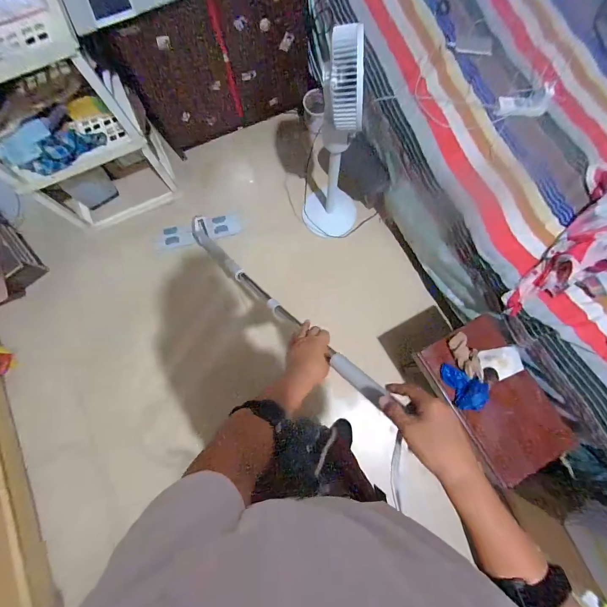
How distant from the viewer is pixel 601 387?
33.56 inches

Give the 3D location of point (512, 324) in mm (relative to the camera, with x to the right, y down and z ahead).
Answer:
(660, 65, 973)

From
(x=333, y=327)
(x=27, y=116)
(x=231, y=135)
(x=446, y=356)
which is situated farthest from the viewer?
(x=333, y=327)

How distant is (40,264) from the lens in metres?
1.395

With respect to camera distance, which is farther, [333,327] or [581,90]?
[333,327]

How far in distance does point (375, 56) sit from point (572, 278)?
3.332 ft

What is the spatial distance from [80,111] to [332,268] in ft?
4.156

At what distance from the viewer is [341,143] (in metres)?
1.008

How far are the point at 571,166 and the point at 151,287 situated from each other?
5.649 feet

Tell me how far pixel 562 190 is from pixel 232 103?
132.4 cm

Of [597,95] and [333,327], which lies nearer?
[597,95]

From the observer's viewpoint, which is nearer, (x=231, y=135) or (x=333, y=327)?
(x=231, y=135)

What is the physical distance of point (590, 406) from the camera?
86.9cm

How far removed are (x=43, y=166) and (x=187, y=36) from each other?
71.3 centimetres

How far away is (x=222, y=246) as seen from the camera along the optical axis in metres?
1.638

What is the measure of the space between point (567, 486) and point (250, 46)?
1902 millimetres

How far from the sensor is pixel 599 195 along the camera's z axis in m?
0.978

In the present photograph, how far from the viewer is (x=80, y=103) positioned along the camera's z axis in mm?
1164

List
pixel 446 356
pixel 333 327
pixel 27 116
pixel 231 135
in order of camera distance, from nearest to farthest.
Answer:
1. pixel 446 356
2. pixel 27 116
3. pixel 231 135
4. pixel 333 327

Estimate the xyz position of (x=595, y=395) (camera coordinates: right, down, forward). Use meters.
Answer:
(0.816, 0.258, 0.861)

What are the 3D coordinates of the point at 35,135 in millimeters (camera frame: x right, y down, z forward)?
(-994, -621, 1143)

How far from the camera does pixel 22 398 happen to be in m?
1.294

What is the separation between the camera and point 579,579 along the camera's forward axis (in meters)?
0.931
